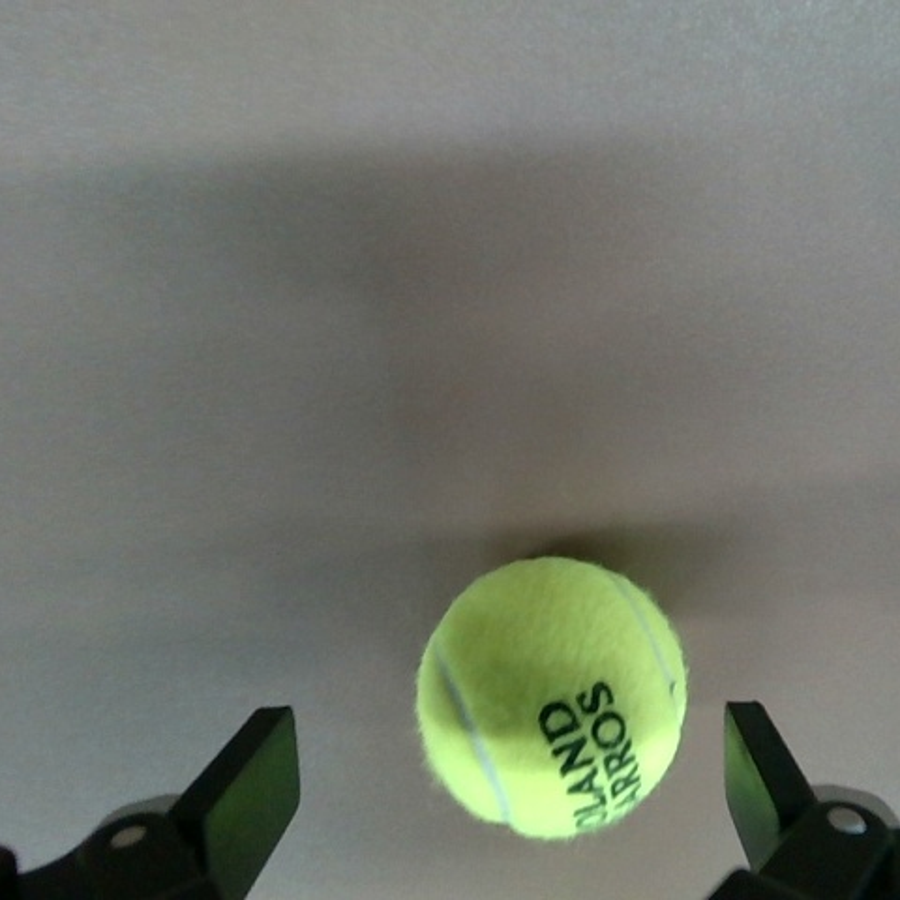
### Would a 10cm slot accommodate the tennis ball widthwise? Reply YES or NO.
YES

